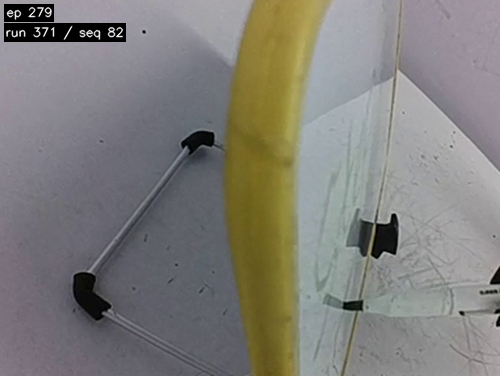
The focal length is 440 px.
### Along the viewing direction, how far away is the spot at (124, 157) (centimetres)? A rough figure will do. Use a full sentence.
The range from the camera to the spot at (124, 157) is 28 cm.

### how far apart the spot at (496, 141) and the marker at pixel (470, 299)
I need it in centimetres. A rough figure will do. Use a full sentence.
Between the spot at (496, 141) and the marker at pixel (470, 299), the distance is 54 cm.

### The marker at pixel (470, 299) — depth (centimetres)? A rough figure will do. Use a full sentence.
By my estimate, the marker at pixel (470, 299) is 12 cm from the camera.

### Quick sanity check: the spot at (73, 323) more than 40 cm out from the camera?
no

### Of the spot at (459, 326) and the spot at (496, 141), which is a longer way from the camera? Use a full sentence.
Given the spot at (459, 326) and the spot at (496, 141), the farther one from the lens is the spot at (496, 141).

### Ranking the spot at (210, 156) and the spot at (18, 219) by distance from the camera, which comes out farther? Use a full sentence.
Of the spot at (210, 156) and the spot at (18, 219), the one farther from the camera is the spot at (210, 156).

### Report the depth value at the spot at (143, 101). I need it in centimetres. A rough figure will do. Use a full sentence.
The range from the camera to the spot at (143, 101) is 32 cm.

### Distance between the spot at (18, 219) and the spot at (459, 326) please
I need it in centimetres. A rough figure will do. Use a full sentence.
The actual distance between the spot at (18, 219) and the spot at (459, 326) is close to 33 cm.

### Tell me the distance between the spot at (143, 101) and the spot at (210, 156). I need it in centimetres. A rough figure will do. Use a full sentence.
The spot at (143, 101) and the spot at (210, 156) sit about 7 cm from each other.

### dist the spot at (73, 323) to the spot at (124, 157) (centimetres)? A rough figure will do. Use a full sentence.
A straight line from the spot at (73, 323) to the spot at (124, 157) would be 12 cm long.

